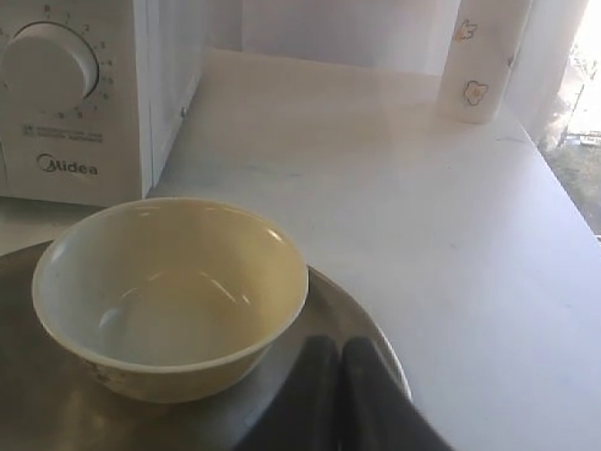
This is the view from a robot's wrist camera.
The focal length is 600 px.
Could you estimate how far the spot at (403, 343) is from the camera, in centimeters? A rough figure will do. Estimated at 35 cm.
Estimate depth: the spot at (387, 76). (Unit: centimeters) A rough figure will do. Close to 73 cm.
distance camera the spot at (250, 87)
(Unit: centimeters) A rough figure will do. 64 cm from the camera.
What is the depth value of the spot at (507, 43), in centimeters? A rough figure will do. Approximately 57 cm.
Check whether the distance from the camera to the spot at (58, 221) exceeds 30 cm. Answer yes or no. yes
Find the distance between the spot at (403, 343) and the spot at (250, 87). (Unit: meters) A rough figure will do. Roughly 0.38 m.
